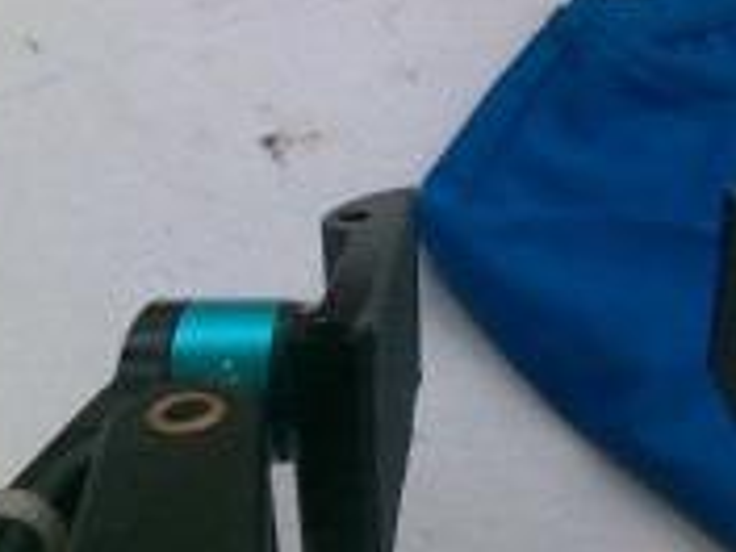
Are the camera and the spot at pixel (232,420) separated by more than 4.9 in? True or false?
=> False.
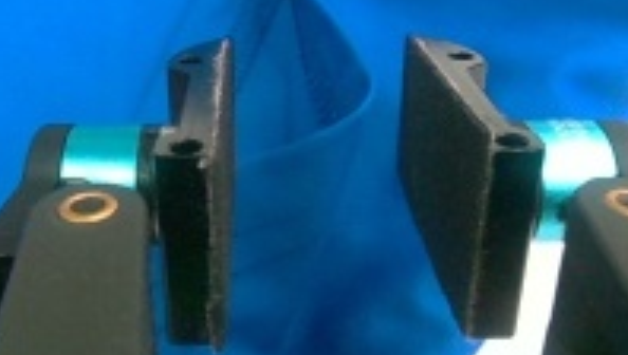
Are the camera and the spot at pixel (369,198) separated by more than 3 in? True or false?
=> True.
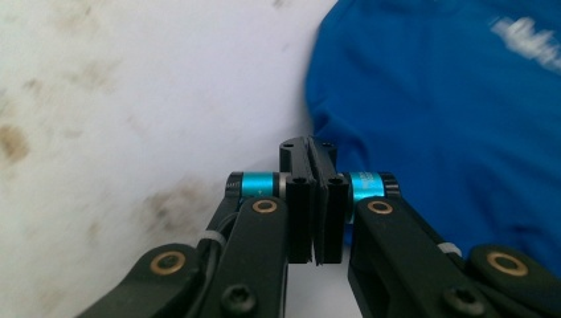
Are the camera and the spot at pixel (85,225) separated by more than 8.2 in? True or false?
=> False.
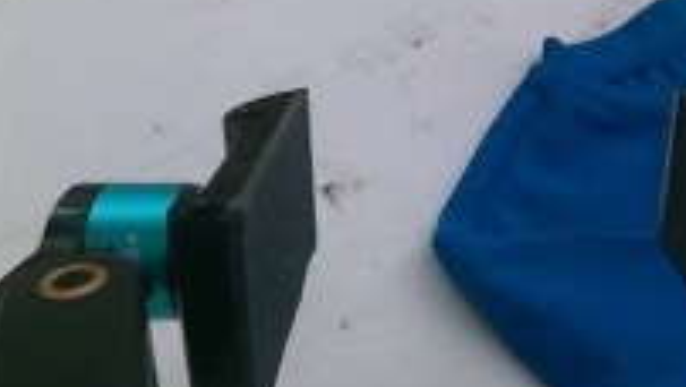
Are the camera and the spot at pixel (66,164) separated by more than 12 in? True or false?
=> False.
